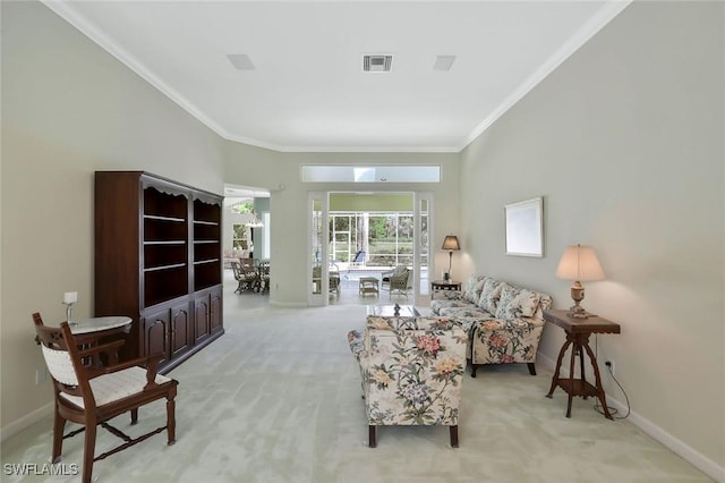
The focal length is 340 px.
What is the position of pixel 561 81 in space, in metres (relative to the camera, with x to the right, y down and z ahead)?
(2.12, -1.71, 3.63)

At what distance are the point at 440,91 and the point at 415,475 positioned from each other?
422 centimetres

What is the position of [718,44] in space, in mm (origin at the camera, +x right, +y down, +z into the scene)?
(2167, -1195, 2066)

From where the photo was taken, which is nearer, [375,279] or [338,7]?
[338,7]

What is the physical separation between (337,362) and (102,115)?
361 centimetres

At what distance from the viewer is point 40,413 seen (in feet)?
9.02

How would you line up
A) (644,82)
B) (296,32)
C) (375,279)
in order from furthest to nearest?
(375,279) > (296,32) > (644,82)

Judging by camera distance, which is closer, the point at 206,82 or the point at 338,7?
the point at 338,7

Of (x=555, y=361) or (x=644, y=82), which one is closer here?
(x=644, y=82)

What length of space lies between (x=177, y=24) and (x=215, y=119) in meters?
2.65

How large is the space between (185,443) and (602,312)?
3563 mm

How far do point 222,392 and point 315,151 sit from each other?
5288 millimetres

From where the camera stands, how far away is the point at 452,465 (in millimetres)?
2207

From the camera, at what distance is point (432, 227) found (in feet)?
24.1

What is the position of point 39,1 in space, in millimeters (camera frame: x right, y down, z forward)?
(-2584, -1914, 2715)

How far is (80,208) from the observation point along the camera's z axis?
3.14 meters

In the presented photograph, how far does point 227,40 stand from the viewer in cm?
333

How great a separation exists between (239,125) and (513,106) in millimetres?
4396

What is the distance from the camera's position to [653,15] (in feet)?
8.18

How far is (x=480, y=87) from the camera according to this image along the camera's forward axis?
4.40 metres

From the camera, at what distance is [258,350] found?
4.50m

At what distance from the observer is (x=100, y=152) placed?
3369mm

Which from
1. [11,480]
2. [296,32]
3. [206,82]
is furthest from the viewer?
[206,82]
